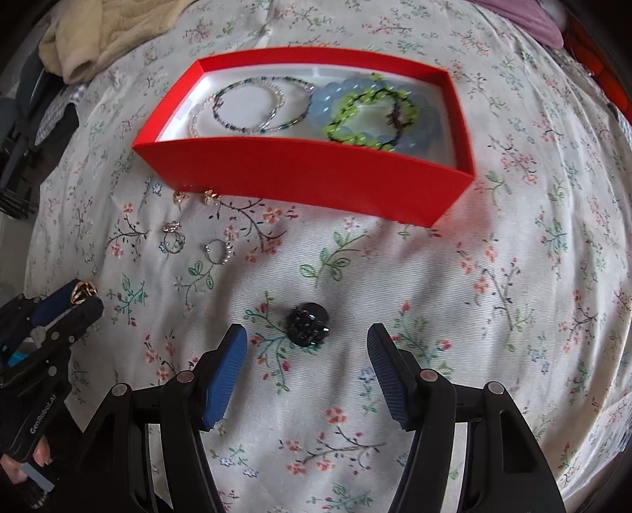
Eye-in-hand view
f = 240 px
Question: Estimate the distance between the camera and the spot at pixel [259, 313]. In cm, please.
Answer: ~13.6cm

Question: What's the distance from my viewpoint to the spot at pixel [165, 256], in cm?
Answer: ~15.0cm

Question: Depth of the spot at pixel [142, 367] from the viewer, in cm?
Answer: ~13.4cm

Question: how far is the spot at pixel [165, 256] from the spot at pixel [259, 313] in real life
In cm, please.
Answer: ~8.2cm

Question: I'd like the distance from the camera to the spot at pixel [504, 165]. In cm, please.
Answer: ~13.1cm

